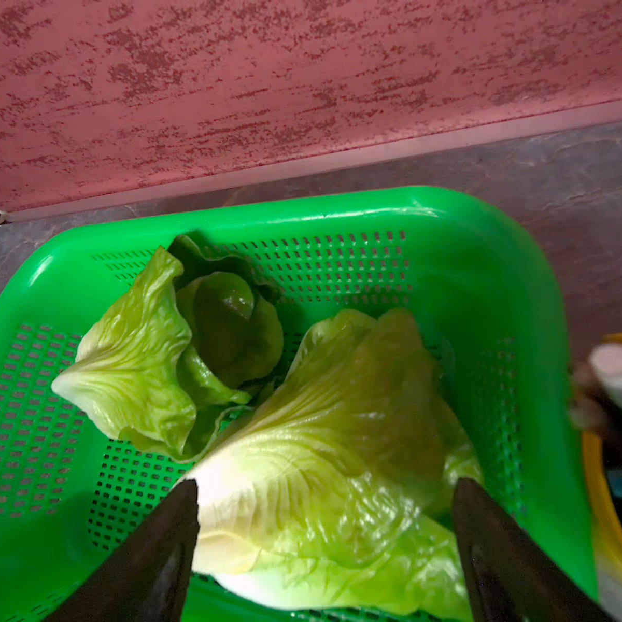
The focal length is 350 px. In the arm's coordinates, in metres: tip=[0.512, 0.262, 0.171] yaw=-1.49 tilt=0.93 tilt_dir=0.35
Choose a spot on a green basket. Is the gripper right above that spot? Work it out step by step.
Green basket: at (33, 493)
Spot straight below the gripper: (365, 494)
Gap right in the picture ≈ -0.280 m
Gap up in the picture ≈ -0.008 m
Picture right, in the arm's axes = (cos(yaw), sin(yaw)) = (cos(-1.49), sin(-1.49)) = (0.081, -0.997)
Picture up, in the arm's axes = (-sin(yaw), cos(yaw)) = (0.997, 0.081)
Move = gap right · picture right + gap up · picture up = -0.280 · (0.081, -0.997) + (-0.008) · (0.997, 0.081) = (-0.031, 0.279) m
Target = tip + move = (0.512, 0.262) + (-0.031, 0.279) = (0.481, 0.541) m
Distance to move = √((-0.031)² + 0.279²) = 0.281 m
Lined up (within 0.02 m)? 0.281 ≥ 0.02, so no
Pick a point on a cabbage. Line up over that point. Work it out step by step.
Cabbage: at (327, 484)
Spot straight below the gripper: (365, 494)
Gap right in the picture ≈ -0.018 m
Gap up in the picture ≈ 0.002 m
Picture right, in the arm's axes = (cos(yaw), sin(yaw)) = (cos(-1.49), sin(-1.49)) = (0.081, -0.997)
Picture up, in the arm's axes = (-sin(yaw), cos(yaw)) = (0.997, 0.081)
Move = gap right · picture right + gap up · picture up = -0.018 · (0.081, -0.997) + 0.002 · (0.997, 0.081) = (0.001, 0.018) m
Target = tip + move = (0.512, 0.262) + (0.001, 0.018) = (0.513, 0.280) m
Distance to move = √(0.001² + 0.018²) = 0.018 m
Lined up to begin with (within 0.02 m)? 0.018 < 0.02, so yes
